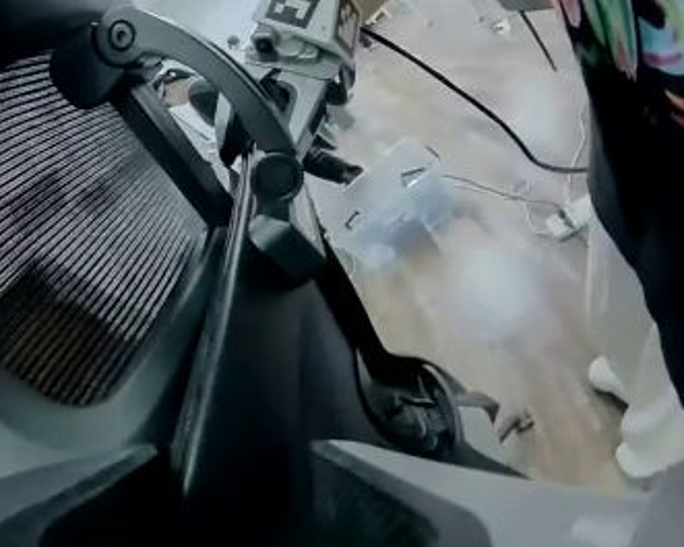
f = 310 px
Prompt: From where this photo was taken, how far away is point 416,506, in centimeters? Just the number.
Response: 5.7

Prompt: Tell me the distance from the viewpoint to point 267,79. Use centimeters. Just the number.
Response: 28.6

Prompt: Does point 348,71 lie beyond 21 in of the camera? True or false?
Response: false

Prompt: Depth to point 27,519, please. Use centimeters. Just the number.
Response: 2.5

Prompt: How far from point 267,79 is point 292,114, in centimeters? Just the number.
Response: 5.5

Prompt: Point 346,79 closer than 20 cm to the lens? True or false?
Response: false

